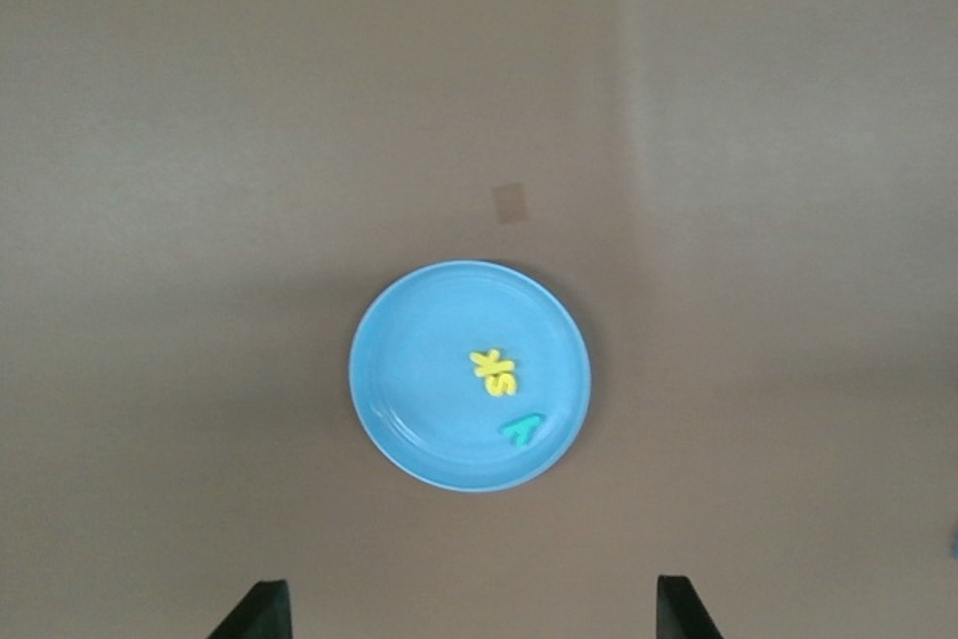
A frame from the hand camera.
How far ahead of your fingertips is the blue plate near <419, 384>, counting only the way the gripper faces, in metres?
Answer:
0.37 m.
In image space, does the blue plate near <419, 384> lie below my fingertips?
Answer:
No.
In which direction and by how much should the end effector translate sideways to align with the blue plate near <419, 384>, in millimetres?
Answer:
Left: 74 mm.
